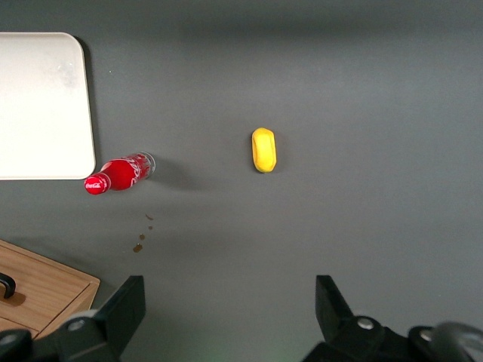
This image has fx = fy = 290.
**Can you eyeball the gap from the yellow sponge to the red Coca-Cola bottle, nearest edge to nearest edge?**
Roughly 189 mm.

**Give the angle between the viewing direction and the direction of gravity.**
Roughly 11 deg.

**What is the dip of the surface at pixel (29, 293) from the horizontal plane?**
Roughly 89 deg.

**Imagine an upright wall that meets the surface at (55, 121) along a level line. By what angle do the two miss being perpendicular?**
Roughly 0 deg.

